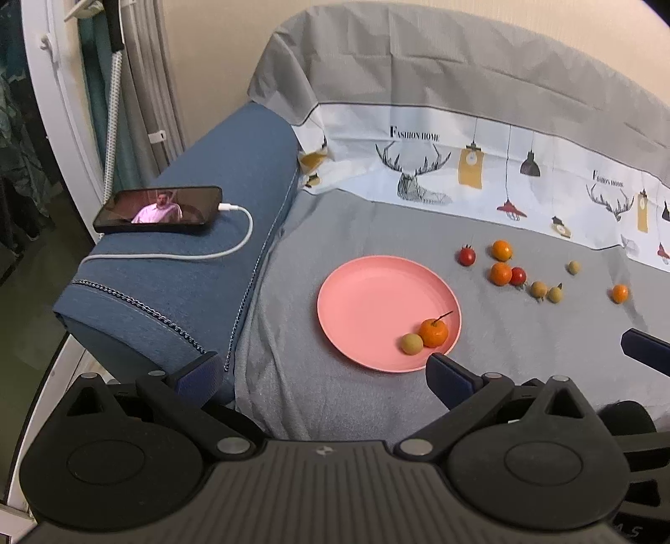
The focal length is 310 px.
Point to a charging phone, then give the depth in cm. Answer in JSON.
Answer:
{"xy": [158, 209], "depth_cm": 32.1}

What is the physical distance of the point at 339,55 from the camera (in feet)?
1.91

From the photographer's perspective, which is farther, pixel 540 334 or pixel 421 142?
pixel 421 142

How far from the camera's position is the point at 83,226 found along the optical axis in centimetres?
87.1

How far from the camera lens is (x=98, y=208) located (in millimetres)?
873

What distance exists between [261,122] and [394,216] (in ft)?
1.10

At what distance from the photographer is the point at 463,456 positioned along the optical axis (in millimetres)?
54

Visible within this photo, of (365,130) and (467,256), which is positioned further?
(365,130)

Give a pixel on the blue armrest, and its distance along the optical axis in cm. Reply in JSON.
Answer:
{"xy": [201, 268], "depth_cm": 30.8}

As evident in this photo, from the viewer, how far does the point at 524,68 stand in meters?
0.52

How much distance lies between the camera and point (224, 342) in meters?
0.34

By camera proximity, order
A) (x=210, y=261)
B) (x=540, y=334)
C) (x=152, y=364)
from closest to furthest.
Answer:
(x=152, y=364)
(x=210, y=261)
(x=540, y=334)

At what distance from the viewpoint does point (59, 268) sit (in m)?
0.82

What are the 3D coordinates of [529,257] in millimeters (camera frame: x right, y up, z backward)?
(397, 45, -519)

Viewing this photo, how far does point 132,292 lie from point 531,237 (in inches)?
27.56

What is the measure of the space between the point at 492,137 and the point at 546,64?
284mm

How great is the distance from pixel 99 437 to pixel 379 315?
39.7cm

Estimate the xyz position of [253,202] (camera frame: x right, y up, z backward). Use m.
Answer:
(-0.106, 0.112, -0.430)

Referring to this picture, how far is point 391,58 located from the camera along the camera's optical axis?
57.2cm
